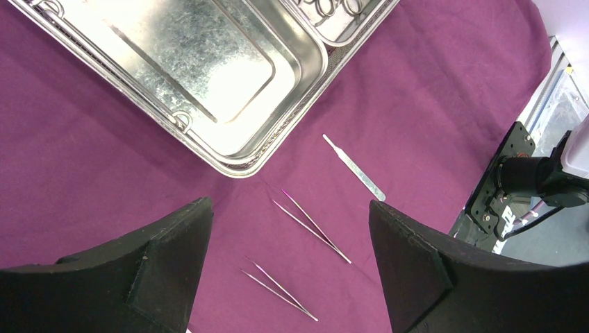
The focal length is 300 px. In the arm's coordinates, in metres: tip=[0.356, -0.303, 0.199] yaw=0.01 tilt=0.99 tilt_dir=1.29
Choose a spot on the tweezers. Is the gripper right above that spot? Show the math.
Tweezers: at (324, 238)
Where the gripper would land: (222, 194)
Error right in the picture ≈ 0.122 m
Error up in the picture ≈ -0.055 m
Picture right, in the arm's axes = (cos(yaw), sin(yaw)) = (cos(0.01), sin(0.01)) = (1.000, 0.010)
Picture up, in the arm's axes = (-sin(yaw), cos(yaw)) = (-0.010, 1.000)
Move = error right * picture right + error up * picture up = 0.122 * (1.000, 0.010) + (-0.055) * (-0.010, 1.000) = (0.123, -0.054) m
Goal = tip + move = (0.356, -0.303) + (0.123, -0.054) = (0.479, -0.357) m
Length of the move = sqrt(0.123^2 + (-0.054)^2) = 0.134 m
Lined up (within 0.02 m)? 0.134 >= 0.02, so no
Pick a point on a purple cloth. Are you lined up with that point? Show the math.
Purple cloth: at (418, 109)
Where the gripper would land: (222, 194)
Error right in the picture ≈ 0.273 m
Error up in the picture ≈ 0.118 m
Picture right, in the arm's axes = (cos(yaw), sin(yaw)) = (cos(0.01), sin(0.01)) = (1.000, 0.010)
Picture up, in the arm's axes = (-sin(yaw), cos(yaw)) = (-0.010, 1.000)
Move = error right * picture right + error up * picture up = 0.273 * (1.000, 0.010) + 0.118 * (-0.010, 1.000) = (0.272, 0.121) m
Goal = tip + move = (0.356, -0.303) + (0.272, 0.121) = (0.628, -0.182) m
Length of the move = sqrt(0.272^2 + 0.121^2) = 0.298 m
Lined up (within 0.02 m)? 0.298 >= 0.02, so no
